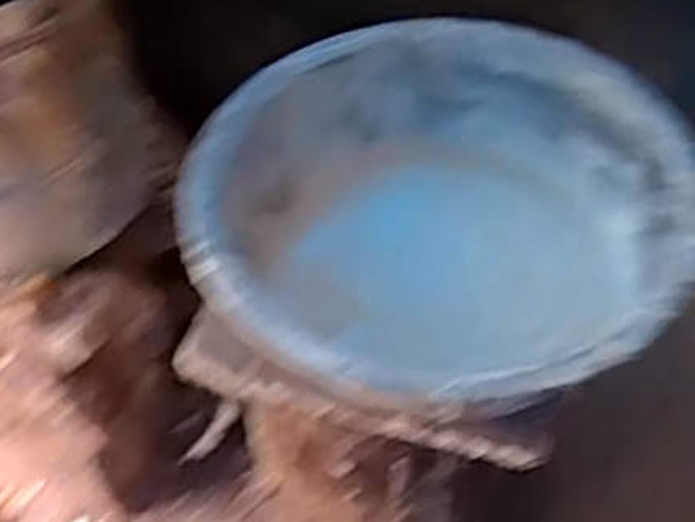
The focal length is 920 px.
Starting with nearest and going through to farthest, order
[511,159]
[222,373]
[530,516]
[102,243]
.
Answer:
[222,373] → [511,159] → [102,243] → [530,516]

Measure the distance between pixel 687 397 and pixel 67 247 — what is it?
1089 mm

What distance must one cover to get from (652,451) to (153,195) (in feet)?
2.852

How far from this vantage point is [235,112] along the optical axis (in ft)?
3.511

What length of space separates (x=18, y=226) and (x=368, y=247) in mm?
421

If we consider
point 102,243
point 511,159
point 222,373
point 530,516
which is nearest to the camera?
point 222,373

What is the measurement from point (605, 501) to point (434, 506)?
0.444 meters

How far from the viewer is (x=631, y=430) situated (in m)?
1.457

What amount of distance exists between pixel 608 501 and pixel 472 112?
69.9cm

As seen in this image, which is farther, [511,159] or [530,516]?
[530,516]

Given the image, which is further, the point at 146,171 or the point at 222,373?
the point at 146,171

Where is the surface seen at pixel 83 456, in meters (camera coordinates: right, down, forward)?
(-0.364, 0.270, 1.351)

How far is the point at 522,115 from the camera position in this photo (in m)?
1.088

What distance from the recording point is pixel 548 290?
1062mm

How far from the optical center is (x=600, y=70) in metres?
1.036

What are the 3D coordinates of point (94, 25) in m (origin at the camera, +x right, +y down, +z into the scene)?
(-0.278, -0.263, 1.044)

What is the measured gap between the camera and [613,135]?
104.7cm

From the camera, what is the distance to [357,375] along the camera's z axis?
80.1cm

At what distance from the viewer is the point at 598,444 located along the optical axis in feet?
4.722

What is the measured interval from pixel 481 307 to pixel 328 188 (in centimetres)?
23.7

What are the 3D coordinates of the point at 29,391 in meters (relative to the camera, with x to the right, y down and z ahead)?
(-0.409, 0.168, 1.263)

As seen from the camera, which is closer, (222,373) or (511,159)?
(222,373)

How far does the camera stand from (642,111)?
3.310 feet
